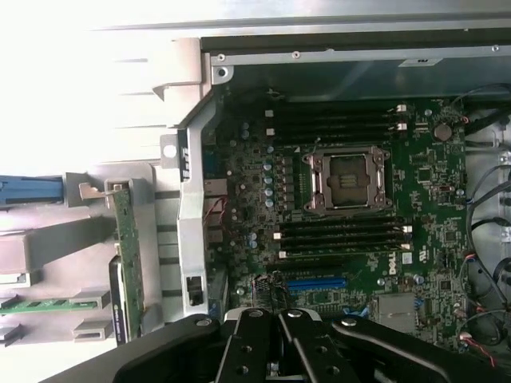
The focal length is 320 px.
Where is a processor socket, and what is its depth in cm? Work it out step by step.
Location: (348, 175)
Endpoints: (311, 182), (383, 179)
Size in the image = √((383 - 311)² + (182 - 179)²) = 72 px
True size ≈ 8.3 cm
Depth = focal length · true size / size in the image = 320 · 8.3 / 72 = 36.9 cm
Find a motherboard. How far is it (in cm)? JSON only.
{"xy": [336, 203], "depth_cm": 35.8}
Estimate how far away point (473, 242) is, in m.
0.36
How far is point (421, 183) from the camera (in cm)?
36.5
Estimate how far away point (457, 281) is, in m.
0.37
